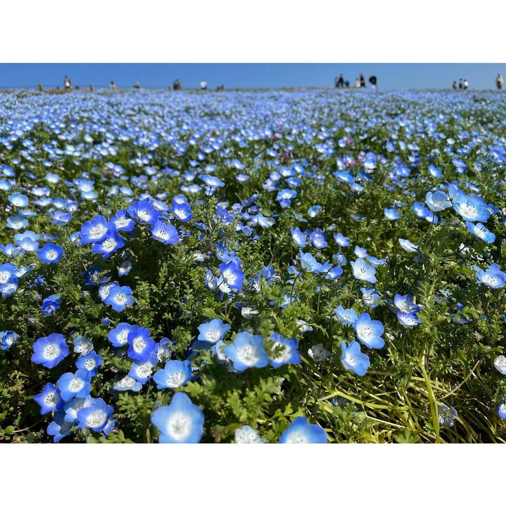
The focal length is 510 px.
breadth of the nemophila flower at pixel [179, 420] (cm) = 3.0
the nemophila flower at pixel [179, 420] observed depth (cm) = 28.7
